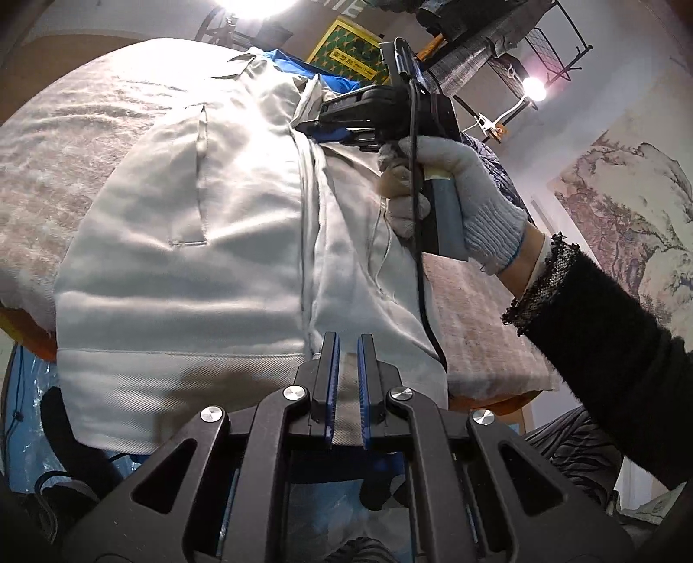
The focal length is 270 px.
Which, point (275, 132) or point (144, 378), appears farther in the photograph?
point (275, 132)

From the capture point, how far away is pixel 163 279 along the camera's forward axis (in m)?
0.111

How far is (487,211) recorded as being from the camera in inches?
8.00

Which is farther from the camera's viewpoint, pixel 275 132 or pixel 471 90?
pixel 471 90

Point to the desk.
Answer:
(56,143)

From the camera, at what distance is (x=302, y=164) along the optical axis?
0.227 m

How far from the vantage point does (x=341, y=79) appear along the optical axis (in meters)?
0.544

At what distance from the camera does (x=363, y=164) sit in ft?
1.029

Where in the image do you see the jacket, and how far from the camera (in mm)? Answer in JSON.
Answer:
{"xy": [224, 242], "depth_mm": 136}

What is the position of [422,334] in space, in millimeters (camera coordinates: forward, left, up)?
(184, -54, -44)

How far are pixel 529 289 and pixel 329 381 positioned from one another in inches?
7.99

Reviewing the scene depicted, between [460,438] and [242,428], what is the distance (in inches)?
2.53

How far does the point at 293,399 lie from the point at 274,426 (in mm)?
13

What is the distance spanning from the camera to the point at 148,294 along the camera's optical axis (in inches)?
4.11

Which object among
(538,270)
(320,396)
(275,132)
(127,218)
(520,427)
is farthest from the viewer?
(520,427)

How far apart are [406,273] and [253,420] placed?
17.5 cm

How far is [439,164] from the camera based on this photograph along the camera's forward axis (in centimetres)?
20.6

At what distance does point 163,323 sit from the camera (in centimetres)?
10.2

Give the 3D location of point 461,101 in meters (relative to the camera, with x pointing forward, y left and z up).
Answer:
(0.992, -0.547, 0.828)
